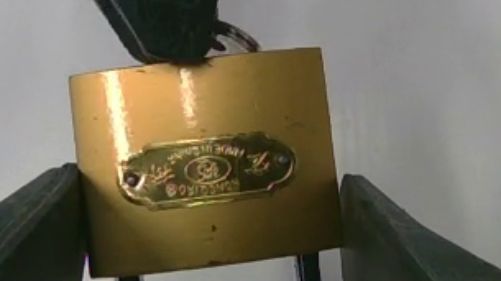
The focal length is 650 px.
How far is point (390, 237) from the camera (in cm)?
10.3
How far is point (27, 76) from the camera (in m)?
0.362
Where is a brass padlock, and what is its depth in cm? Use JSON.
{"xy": [206, 160], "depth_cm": 13.6}
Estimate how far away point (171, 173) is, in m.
0.136
